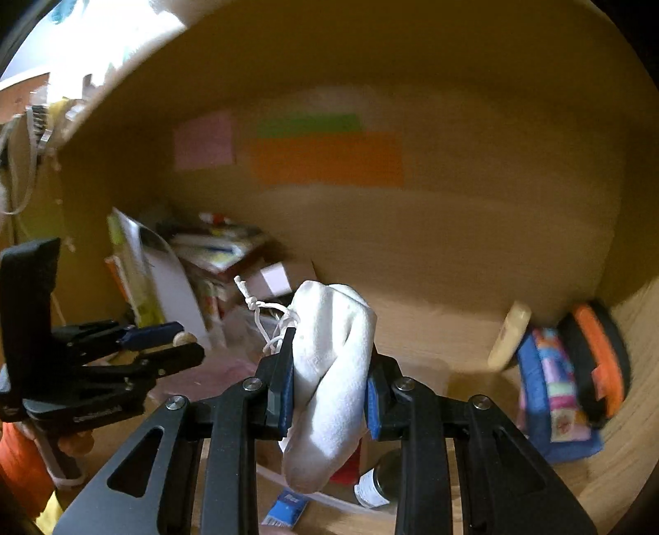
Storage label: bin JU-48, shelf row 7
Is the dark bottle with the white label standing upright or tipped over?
tipped over

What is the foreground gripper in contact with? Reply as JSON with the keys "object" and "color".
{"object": "cloth drawstring pouch", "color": "white"}

For my depth test, please say which of point (x=484, y=142) and point (x=235, y=198) is the farther object. Answer in JSON.
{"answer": "point (x=235, y=198)"}

Which one is closer up, the white drawstring pouch located at (x=329, y=371) or the spot located at (x=510, y=338)? Answer in JSON.
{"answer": "white drawstring pouch"}

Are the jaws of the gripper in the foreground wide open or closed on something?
closed on something

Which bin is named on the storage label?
The storage label names bin JU-48.

What depth does the camera see the small bottle located at (x=379, y=482) at? In inches, please. Roughly is fine. Answer in JSON.
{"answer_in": 4}

